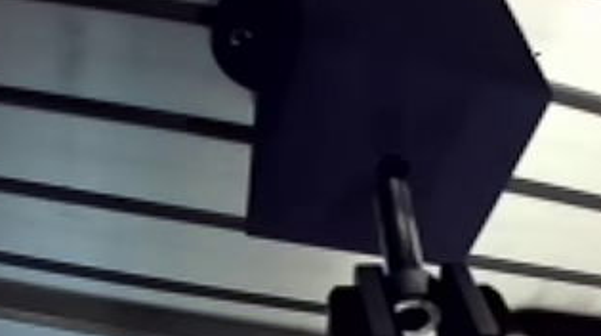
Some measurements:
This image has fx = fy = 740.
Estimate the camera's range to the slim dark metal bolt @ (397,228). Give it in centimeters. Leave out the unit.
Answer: 19.1
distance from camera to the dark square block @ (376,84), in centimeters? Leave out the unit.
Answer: 19.7
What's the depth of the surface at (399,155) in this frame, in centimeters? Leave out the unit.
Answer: 21.2
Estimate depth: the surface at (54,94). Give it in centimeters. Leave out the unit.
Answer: 28.5
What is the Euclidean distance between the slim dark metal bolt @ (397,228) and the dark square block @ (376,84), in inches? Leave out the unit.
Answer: 1.5
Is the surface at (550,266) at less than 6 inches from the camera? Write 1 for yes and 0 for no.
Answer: 0
